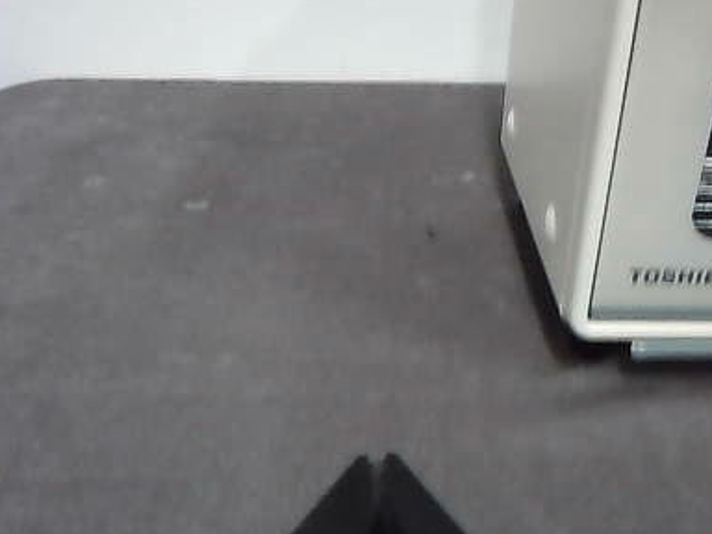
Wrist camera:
The point at (214, 290) lies at roughly 17.3 inches from the camera.
Ranking the point at (158, 368) and the point at (659, 262) by depth, the farther comes out as the point at (158, 368).
Comparing the point at (520, 438) and the point at (104, 115), the smaller distance from the camera belongs to the point at (520, 438).
